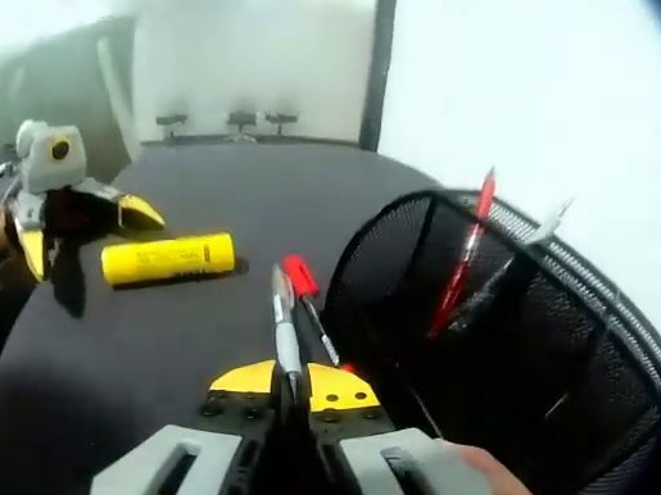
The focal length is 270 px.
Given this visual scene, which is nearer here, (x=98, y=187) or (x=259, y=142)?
(x=98, y=187)

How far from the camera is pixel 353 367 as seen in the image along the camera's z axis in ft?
0.508

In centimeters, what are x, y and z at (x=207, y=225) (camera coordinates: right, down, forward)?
(-13.7, -2.5, 28.0)

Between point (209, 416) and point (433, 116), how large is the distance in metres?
0.717

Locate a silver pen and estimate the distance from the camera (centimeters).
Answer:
[286, 327], 14.8 centimeters

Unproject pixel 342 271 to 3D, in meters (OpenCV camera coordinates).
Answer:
(0.007, 0.015, 0.169)

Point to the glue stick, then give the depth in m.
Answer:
(167, 258), 0.182 m

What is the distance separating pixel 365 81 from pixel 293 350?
0.855m

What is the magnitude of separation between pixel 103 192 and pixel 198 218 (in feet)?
0.391

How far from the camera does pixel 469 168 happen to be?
0.528 metres

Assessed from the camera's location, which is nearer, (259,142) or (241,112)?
(241,112)

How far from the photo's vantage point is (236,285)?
8.13 inches

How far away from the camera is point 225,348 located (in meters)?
0.153

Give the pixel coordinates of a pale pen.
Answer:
[538, 240]

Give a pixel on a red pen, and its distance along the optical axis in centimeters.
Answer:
(462, 267), 18.1 centimeters

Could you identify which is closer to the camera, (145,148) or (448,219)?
(448,219)

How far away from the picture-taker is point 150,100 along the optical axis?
559 millimetres

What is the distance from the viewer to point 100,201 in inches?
8.06

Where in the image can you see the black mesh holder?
(505,317)

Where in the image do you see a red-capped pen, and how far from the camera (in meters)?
[303, 281], 0.212 meters

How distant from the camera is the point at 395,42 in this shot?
0.639 metres

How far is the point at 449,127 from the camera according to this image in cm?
55.4

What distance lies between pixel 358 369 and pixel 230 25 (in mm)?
824
